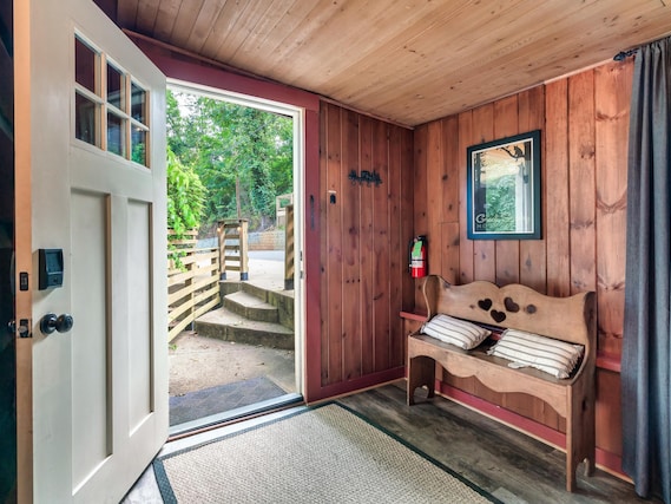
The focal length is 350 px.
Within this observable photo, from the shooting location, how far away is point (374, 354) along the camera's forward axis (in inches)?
112

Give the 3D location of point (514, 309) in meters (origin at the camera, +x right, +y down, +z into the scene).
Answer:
(1.13, 0.36, 2.16)

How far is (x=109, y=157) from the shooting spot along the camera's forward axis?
146 cm

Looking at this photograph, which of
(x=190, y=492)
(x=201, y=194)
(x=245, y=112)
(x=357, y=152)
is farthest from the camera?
(x=245, y=112)

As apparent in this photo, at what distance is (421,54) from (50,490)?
2.39 m

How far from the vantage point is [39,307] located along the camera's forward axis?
43.5 inches

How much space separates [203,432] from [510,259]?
2245mm

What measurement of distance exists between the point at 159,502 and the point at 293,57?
2316 millimetres

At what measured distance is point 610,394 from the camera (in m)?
1.78

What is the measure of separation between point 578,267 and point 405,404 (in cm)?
146

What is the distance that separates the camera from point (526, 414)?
214 cm

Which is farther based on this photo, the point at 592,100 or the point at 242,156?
the point at 242,156

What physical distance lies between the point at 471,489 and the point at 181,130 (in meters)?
7.87

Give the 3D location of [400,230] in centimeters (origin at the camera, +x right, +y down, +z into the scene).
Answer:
(56, -18, 298)

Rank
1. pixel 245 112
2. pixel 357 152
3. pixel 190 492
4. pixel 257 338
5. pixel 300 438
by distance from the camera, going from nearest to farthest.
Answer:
1. pixel 190 492
2. pixel 300 438
3. pixel 357 152
4. pixel 257 338
5. pixel 245 112

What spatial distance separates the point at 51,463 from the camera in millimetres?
1131

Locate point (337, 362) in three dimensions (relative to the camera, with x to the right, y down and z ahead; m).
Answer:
(0.02, 0.84, 2.66)

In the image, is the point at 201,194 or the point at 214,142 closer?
the point at 201,194

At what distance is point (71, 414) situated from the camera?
1.23m

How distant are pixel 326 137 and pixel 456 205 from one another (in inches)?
44.0

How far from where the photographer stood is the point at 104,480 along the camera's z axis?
56.4 inches

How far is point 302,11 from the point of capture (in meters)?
1.60

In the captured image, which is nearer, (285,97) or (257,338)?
(285,97)
